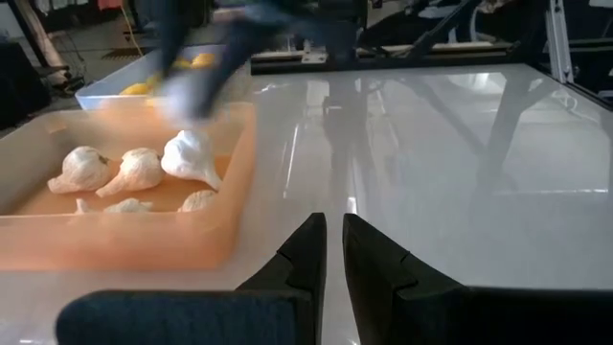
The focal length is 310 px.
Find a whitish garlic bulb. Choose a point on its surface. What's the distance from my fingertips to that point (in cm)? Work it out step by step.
Where the fingertips would meet: at (337, 229), depth ~ 11.0 cm
Whitish garlic bulb: at (86, 175), depth ~ 31.5 cm
Ahead = object depth - fingertip depth = 31.5 - 11.0 = 20.5 cm
Right of the fingertips ~ -23.7 cm
Down from the fingertips ~ -1.8 cm
Straight-line distance = sqrt(ahead**2 + right**2 + down**2) = sqrt(20.5**2 + (-23.7)**2 + (-1.8)**2) = 31.4 cm
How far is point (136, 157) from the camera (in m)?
0.32
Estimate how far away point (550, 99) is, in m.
0.46
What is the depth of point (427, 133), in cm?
39.6
